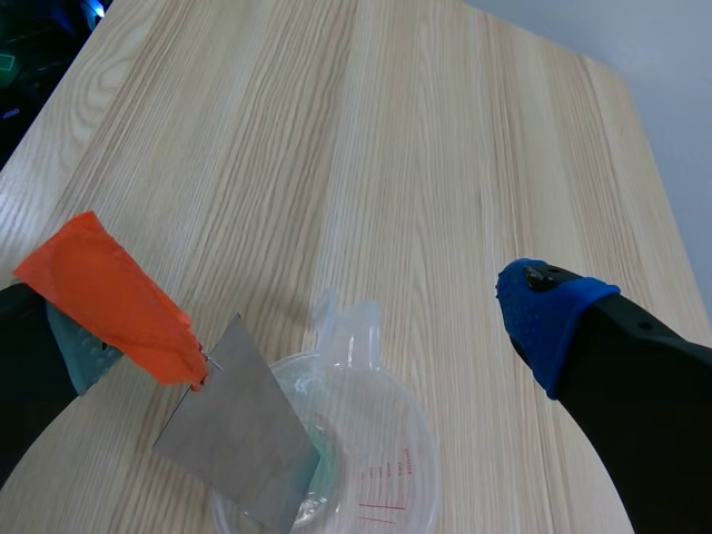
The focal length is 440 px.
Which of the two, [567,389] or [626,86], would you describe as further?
[626,86]

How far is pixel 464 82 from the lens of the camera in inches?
18.54

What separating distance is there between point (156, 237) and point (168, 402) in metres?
0.106

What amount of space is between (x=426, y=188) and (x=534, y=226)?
0.111 meters

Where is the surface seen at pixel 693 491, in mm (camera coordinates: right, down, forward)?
(49, 34, 64)

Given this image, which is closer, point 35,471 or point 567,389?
point 567,389

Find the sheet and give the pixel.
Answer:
[239, 439]

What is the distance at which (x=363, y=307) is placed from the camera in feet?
1.011

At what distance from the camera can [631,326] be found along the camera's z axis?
0.075m

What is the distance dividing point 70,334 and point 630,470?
0.109 metres

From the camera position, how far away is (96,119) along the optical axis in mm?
305

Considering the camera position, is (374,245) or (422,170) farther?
(422,170)

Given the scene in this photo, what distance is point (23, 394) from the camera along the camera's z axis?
0.081 meters

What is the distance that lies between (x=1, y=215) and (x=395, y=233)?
0.258 meters

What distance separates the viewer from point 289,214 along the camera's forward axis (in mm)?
323

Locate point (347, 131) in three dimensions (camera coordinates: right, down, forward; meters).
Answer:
(-0.013, -0.116, 0.381)

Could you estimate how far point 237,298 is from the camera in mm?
281

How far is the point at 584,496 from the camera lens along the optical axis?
29.7 cm
